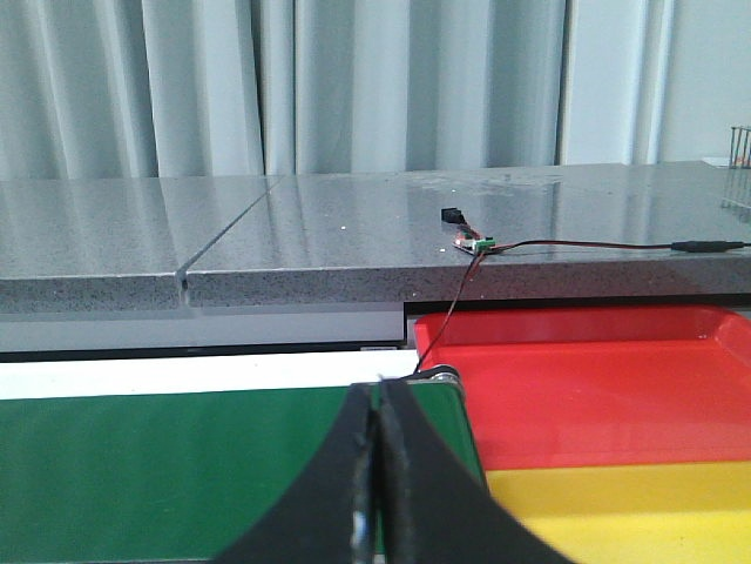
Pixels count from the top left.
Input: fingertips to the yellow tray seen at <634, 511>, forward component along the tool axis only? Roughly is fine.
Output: 0.20 m.
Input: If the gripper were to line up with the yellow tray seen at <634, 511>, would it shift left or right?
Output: Right.
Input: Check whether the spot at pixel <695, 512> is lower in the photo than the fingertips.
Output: Yes.
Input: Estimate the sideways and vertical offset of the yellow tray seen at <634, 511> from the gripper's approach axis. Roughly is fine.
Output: Right 0.16 m and down 0.20 m.
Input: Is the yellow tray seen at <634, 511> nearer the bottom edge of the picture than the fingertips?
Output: Yes.
